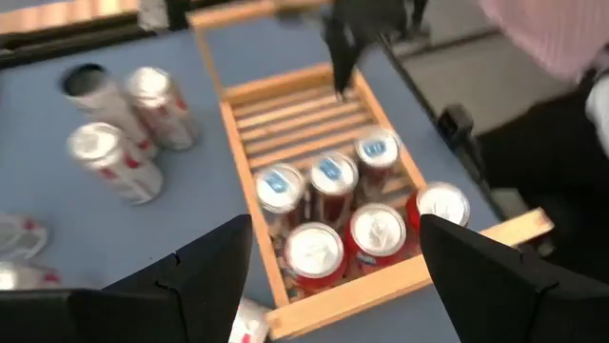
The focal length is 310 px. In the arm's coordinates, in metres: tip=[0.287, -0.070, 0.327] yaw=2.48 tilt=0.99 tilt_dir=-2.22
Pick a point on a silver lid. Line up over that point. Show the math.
Silver lid: pixel (377, 222)
Where the gripper would land: (324, 320)
Error right in the image ≈ 0.055 m
Error up in the image ≈ 0.096 m
Image right, in the arm's axes = (cos(yaw), sin(yaw)) = (cos(2.48), sin(2.48)) = (-0.789, 0.614)
Image up, in the arm's axes = (-sin(yaw), cos(yaw)) = (-0.614, -0.789)
Move = error right × image right + error up × image up = 0.055 × (-0.789, 0.614) + 0.096 × (-0.614, -0.789) = (-0.102, -0.042) m
Goal = tip + move = (0.287, -0.070) + (-0.102, -0.042) = (0.185, -0.112) m
Distance to move = √((-0.102)² + (-0.042)²) = 0.110 m
Lined up before moving (within 0.02 m)? 0.110 ≥ 0.02, so no
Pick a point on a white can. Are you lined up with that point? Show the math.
White can: pixel (108, 155)
Where the gripper would land: (324, 320)
Error right in the image ≈ -0.251 m
Error up in the image ≈ 0.184 m
Image right, in the arm's axes = (cos(yaw), sin(yaw)) = (cos(2.48), sin(2.48)) = (-0.789, 0.614)
Image up, in the arm's axes = (-sin(yaw), cos(yaw)) = (-0.614, -0.789)
Move = error right × image right + error up × image up = -0.251 × (-0.789, 0.614) + 0.184 × (-0.614, -0.789) = (0.085, -0.299) m
Goal = tip + move = (0.287, -0.070) + (0.085, -0.299) = (0.372, -0.369) m
Distance to move = √(0.085² + (-0.299)²) = 0.311 m
Lined up (within 0.02 m)? 0.311 ≥ 0.02, so no
